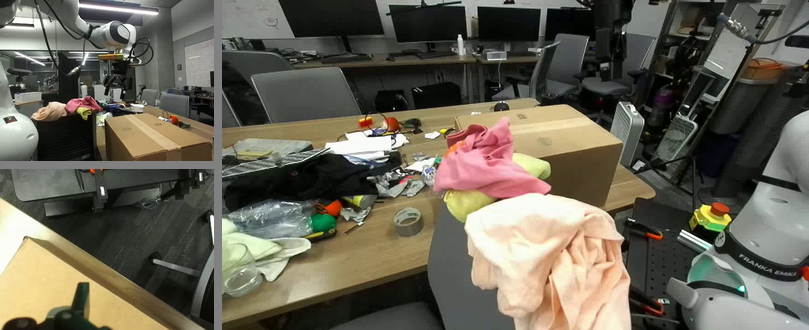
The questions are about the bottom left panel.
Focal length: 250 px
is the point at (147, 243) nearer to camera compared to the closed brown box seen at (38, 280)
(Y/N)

N

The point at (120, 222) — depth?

Depth: 139.1 centimetres.

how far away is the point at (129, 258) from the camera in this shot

About 139.7 centimetres.

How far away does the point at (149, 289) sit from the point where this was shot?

Roughly 141.3 centimetres from the viewpoint.

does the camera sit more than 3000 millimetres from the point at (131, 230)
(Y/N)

N

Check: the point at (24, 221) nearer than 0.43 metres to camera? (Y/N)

N

